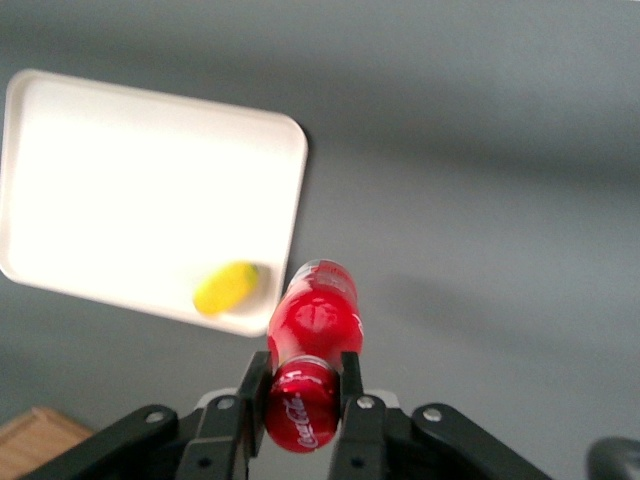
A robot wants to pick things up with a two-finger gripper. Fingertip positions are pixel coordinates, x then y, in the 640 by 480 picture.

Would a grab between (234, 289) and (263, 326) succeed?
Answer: No

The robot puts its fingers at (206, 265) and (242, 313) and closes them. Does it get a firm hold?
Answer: Yes

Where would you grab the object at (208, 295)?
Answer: [[213, 263], [245, 307]]

